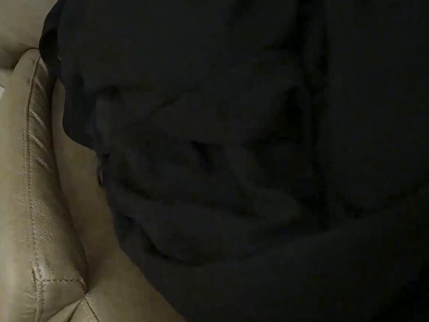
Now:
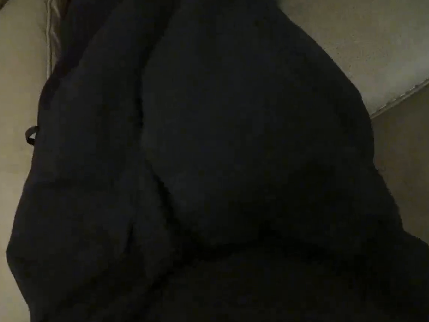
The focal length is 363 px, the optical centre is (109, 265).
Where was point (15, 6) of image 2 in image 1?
[16, 74]
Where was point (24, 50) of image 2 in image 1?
[15, 100]
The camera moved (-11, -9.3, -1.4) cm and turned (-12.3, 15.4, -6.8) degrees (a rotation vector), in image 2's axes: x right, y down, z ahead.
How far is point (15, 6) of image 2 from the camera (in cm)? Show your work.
Match in image 1: (16, 74)
Lens distortion: too large to triangulate
Estimated depth ≈ 42.6 cm
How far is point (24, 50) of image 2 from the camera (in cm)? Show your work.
Match in image 1: (15, 100)
Lens distortion: too large to triangulate
Estimated depth ≈ 37.5 cm
